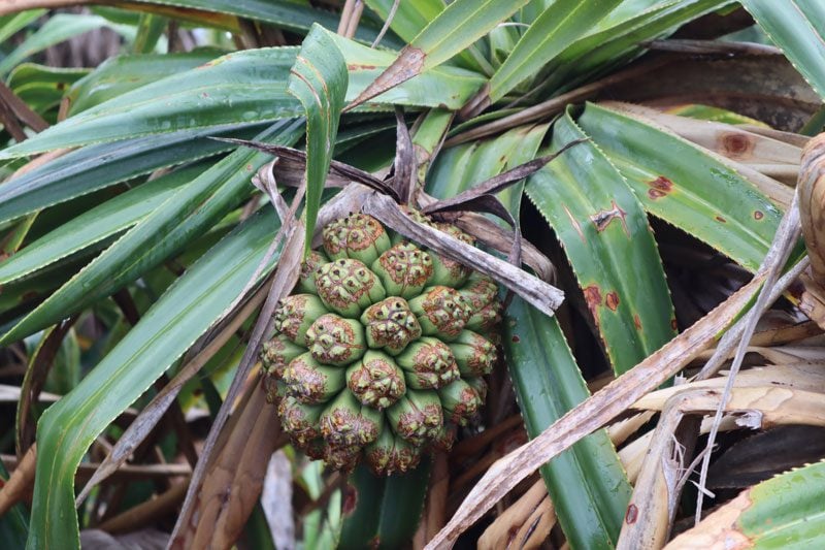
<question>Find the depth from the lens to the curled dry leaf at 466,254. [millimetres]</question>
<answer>903 millimetres</answer>
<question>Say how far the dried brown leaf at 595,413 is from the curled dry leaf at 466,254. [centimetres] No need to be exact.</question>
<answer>17 centimetres</answer>
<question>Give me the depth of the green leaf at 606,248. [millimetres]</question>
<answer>924 millimetres</answer>
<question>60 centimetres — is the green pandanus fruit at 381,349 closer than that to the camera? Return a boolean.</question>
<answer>false</answer>
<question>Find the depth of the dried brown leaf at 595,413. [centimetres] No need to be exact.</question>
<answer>80 centimetres</answer>
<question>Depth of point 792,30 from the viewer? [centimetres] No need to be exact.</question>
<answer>88 centimetres</answer>
